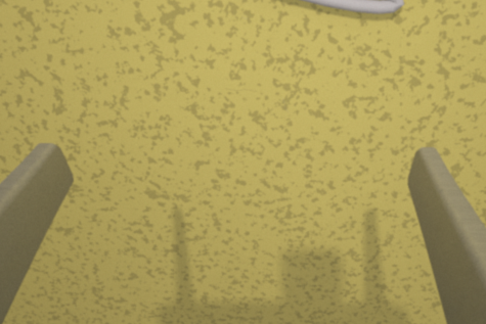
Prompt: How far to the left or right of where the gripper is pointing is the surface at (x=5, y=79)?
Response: 151 mm to the left

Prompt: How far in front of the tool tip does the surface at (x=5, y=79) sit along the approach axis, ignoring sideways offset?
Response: 106 mm

